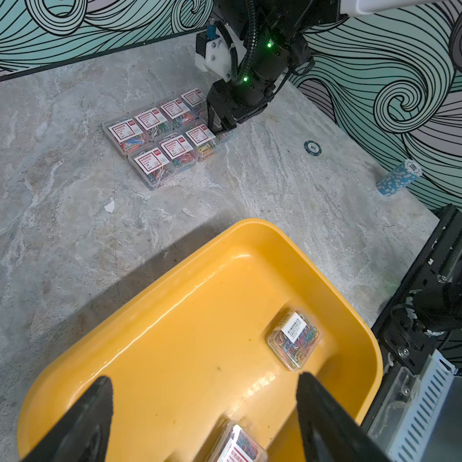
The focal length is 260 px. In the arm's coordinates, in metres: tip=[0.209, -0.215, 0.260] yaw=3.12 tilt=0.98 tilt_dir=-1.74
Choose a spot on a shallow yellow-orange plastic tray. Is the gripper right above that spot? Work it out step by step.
Shallow yellow-orange plastic tray: at (192, 366)
Spot straight below the gripper: (161, 386)
Gap right in the picture ≈ 0.036 m
Gap up in the picture ≈ 0.019 m
Picture right, in the arm's axes = (cos(yaw), sin(yaw)) = (cos(3.12), sin(3.12)) = (-1.000, 0.022)
Picture up, in the arm's axes = (-sin(yaw), cos(yaw)) = (-0.022, -1.000)
Move = gap right × picture right + gap up × picture up = 0.036 × (-1.000, 0.022) + 0.019 × (-0.022, -1.000) = (-0.036, -0.018) m
Goal = tip + move = (0.209, -0.215) + (-0.036, -0.018) = (0.173, -0.233) m
Distance to move = √((-0.036)² + (-0.018)²) = 0.040 m
Lined up (within 0.02 m)? 0.040 ≥ 0.02, so no
